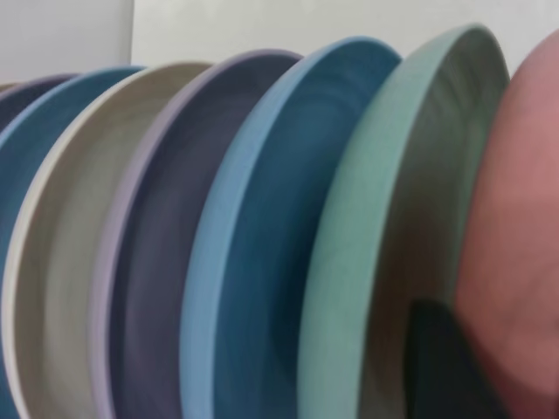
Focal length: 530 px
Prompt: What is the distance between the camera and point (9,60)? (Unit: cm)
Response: 53.4 cm

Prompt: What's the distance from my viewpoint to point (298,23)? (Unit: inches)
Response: 14.4 in

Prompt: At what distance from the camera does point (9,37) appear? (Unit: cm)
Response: 52.7 cm

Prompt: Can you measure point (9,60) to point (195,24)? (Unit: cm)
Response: 22.3 cm

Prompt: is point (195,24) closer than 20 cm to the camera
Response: no

